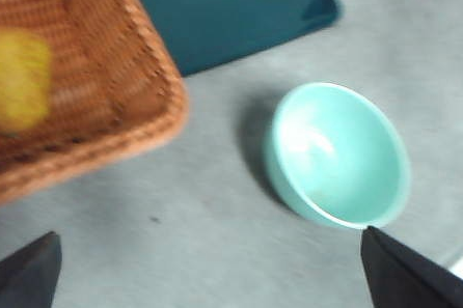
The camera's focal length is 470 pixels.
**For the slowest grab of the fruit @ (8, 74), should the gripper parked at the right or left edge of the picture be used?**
Right

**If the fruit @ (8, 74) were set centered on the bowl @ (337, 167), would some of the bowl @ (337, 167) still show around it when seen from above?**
Yes

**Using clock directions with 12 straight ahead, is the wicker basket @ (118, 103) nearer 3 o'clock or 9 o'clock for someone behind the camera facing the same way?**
9 o'clock

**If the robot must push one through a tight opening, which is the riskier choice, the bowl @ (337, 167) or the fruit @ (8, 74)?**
The bowl

